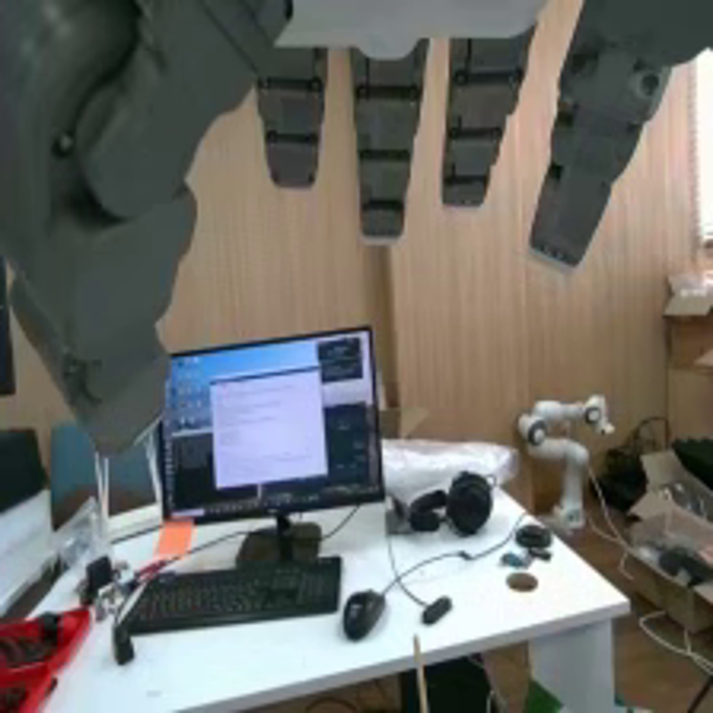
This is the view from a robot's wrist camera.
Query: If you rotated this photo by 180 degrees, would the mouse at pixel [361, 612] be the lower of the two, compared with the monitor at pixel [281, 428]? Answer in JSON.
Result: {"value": "no"}
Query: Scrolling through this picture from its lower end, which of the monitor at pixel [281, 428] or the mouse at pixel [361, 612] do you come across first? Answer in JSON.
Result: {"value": "the mouse"}
